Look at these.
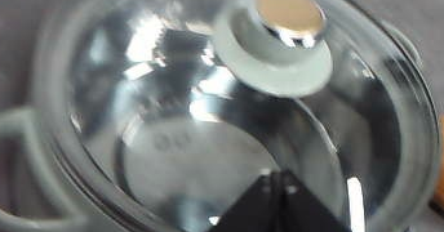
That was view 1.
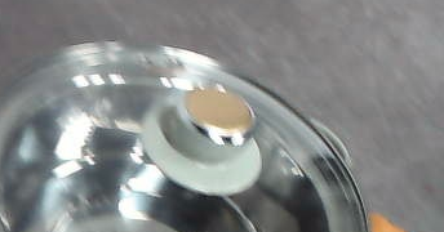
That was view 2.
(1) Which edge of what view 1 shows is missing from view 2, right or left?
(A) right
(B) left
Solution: B
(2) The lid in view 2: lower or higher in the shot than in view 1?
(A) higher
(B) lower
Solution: B
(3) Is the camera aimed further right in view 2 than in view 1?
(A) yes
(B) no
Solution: A
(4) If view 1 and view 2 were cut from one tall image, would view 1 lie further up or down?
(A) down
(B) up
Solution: A
